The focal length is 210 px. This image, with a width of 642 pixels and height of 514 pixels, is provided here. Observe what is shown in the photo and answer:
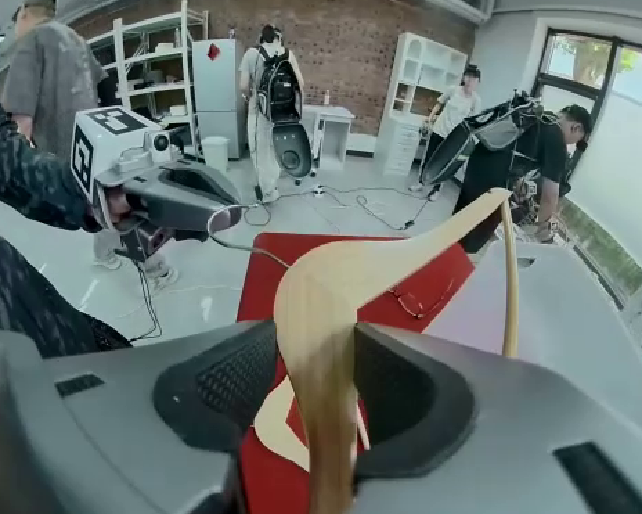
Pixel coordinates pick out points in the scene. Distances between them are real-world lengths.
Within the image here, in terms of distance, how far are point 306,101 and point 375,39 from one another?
1.376m

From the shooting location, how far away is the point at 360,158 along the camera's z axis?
10.246 ft

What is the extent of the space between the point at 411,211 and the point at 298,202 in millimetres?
1274

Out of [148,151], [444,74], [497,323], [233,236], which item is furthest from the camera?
[444,74]

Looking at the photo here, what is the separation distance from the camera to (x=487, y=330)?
0.195 m

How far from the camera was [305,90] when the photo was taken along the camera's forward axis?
2424 millimetres

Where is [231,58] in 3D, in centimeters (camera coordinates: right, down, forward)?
(-101.7, -217.8, 160.0)

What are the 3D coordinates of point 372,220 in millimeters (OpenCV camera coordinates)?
(512, -345, 2011)

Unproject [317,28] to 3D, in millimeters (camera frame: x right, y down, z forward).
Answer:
(-27, -2971, 1781)

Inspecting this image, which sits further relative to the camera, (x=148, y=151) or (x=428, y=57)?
(x=428, y=57)

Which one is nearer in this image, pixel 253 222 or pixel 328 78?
pixel 253 222

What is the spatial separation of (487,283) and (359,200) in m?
2.142

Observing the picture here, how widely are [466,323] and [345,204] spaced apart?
201.5 centimetres

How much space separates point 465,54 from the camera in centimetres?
181.9

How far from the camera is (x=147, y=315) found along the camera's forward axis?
3.624ft

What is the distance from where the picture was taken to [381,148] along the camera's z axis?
9.471 ft

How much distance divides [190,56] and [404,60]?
9.168ft

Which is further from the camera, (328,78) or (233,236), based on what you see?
(328,78)

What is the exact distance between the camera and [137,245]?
0.192 meters

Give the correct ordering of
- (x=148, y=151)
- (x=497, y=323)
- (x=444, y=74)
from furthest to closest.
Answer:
1. (x=444, y=74)
2. (x=497, y=323)
3. (x=148, y=151)

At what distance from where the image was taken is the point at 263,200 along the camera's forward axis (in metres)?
1.981

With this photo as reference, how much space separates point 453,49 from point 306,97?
2.319m

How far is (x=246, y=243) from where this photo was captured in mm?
1633
